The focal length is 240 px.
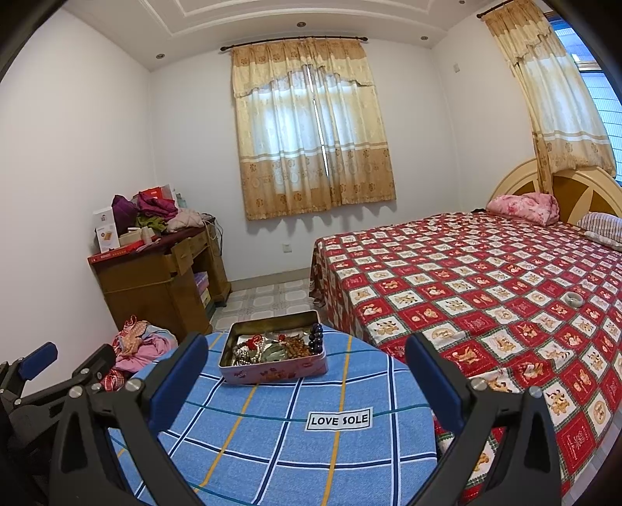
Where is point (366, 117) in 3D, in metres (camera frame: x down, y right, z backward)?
(-1.487, 0.633, -2.012)

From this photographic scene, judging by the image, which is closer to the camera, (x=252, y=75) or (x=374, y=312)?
(x=374, y=312)

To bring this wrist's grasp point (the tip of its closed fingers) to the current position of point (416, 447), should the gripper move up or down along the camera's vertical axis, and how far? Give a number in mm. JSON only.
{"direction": "down", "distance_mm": 191}

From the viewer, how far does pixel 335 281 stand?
956mm

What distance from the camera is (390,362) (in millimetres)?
372

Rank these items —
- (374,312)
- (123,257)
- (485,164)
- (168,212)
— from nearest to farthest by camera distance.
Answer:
(374,312) < (123,257) < (168,212) < (485,164)

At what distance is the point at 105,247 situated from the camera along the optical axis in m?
1.067

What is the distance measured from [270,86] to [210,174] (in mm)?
1071

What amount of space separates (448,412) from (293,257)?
2391 mm

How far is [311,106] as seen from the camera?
1.946m

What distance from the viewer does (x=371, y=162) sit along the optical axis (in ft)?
7.048

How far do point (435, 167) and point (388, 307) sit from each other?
2392 millimetres

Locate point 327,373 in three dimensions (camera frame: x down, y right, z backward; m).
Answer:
(0.195, 0.043, -0.399)

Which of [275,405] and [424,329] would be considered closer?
[275,405]

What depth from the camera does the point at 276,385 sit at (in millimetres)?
388

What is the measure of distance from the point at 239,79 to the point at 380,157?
1.649m

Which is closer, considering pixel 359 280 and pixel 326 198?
pixel 359 280

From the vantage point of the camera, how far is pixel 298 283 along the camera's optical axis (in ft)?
7.815

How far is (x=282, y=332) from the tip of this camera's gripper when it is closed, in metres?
0.427

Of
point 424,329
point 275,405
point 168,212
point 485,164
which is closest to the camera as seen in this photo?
point 275,405

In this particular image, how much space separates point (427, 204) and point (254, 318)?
7.064ft

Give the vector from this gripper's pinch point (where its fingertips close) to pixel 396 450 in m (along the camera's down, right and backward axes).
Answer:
(0.195, 0.115, -0.086)

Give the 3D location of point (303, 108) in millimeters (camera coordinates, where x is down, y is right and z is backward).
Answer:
(-1519, -1, -1950)

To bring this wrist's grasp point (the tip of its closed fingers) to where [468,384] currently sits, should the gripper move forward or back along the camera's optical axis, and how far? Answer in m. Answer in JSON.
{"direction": "back", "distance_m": 0.064}

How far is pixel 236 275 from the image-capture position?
2438 millimetres

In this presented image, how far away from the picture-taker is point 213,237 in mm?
2082

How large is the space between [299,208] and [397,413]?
83.19 inches
